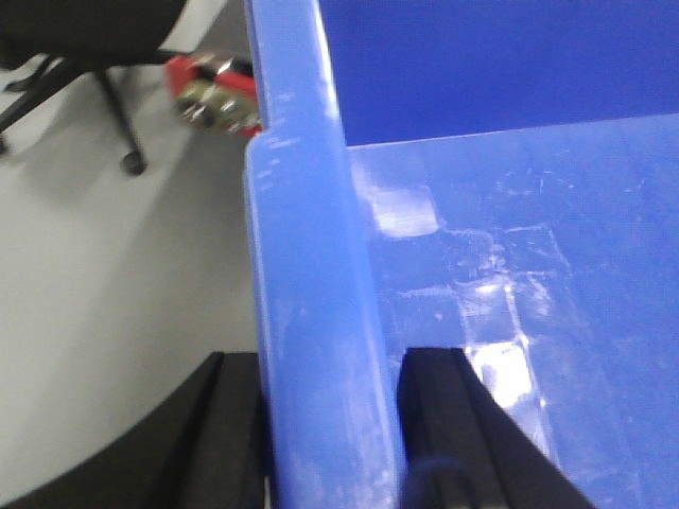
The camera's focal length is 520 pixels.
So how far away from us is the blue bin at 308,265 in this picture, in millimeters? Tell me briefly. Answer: Approximately 106mm.
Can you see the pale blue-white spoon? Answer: No.
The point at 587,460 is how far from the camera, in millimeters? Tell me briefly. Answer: That's 243mm.
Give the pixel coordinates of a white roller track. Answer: I can't answer that: there isn't a white roller track in the photo.
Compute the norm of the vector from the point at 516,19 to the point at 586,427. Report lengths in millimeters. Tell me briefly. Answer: Best guess: 206mm.
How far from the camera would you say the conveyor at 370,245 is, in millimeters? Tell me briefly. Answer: I don't see any conveyor in this image.
